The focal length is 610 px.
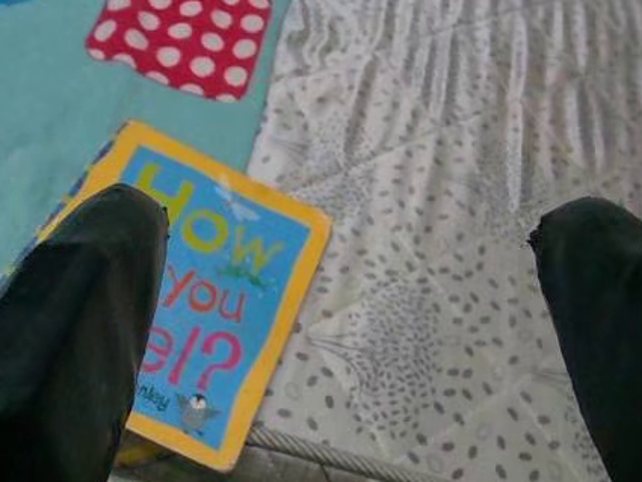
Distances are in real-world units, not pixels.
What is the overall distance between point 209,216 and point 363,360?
0.465 ft

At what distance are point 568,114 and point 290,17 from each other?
27.7 centimetres

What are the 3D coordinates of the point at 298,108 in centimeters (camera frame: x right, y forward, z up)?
(-1.9, 50.1, 10.9)

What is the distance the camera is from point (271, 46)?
0.519m

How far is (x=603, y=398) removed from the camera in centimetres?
8.6

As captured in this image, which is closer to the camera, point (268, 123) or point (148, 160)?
point (148, 160)

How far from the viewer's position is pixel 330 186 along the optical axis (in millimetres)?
472

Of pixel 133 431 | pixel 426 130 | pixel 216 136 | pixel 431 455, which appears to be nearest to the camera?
pixel 133 431

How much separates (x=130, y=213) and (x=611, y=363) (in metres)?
0.068

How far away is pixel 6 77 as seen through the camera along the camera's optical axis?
1.413 ft

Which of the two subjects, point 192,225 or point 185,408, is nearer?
point 185,408

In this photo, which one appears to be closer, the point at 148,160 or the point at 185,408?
the point at 185,408

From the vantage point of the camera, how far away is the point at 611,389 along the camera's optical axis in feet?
0.276

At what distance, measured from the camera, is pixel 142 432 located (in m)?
0.348

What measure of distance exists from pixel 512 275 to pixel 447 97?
175mm

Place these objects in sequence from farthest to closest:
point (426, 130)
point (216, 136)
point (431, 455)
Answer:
point (426, 130), point (216, 136), point (431, 455)

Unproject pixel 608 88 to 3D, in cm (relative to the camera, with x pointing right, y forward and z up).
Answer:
(28.8, 61.6, 15.3)

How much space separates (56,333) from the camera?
2.43 inches

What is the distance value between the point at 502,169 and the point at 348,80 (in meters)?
0.152

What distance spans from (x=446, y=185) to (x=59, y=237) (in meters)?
0.450

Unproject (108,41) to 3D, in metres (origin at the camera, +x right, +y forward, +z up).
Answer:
(-0.169, 0.470, 0.157)

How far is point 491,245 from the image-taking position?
48.5 cm

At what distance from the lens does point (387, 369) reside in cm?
41.5
